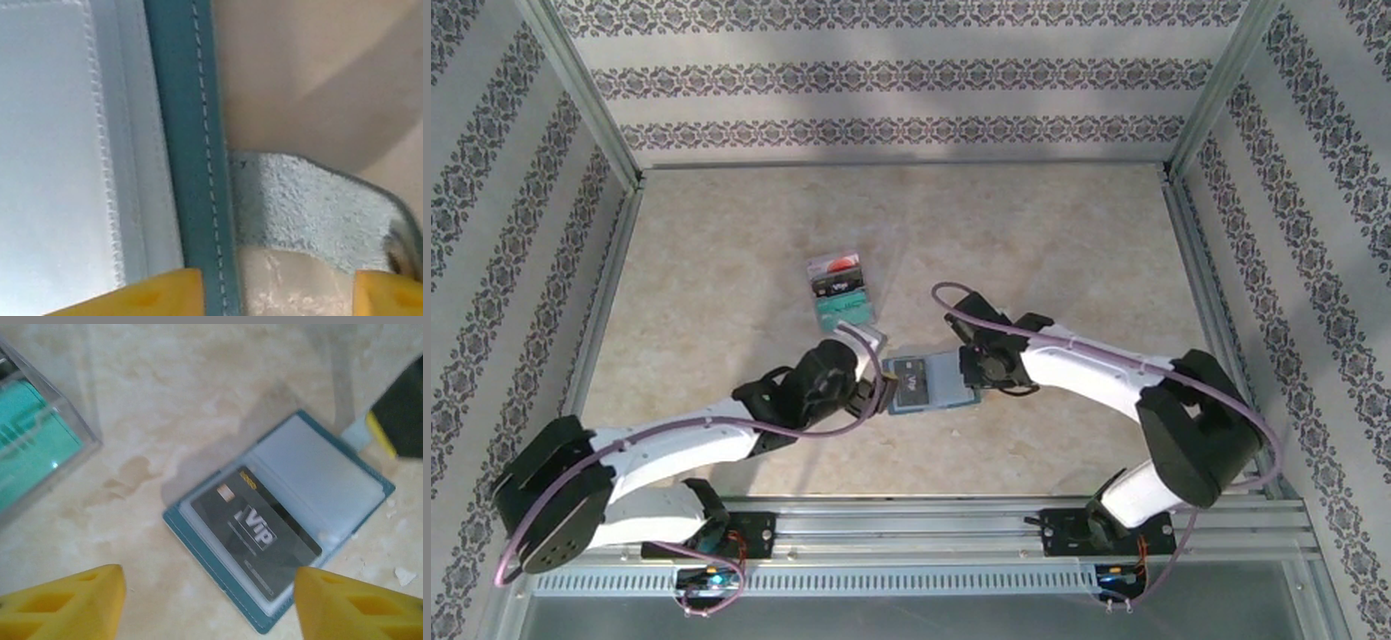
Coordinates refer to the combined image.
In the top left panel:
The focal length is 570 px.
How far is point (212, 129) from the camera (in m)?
0.117
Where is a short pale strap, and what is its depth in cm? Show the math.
Location: (312, 230)
Opposite edges: (324, 261), (351, 176)
Size in the image = sqrt((351 - 324)^2 + (261 - 176)^2) = 89 px
Real size ≈ 2.0 cm
Distance = focal length * real size / size in the image = 570 * 2.0 / 89 = 12.8 cm
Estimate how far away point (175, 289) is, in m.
0.081
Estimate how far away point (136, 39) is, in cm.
11.3
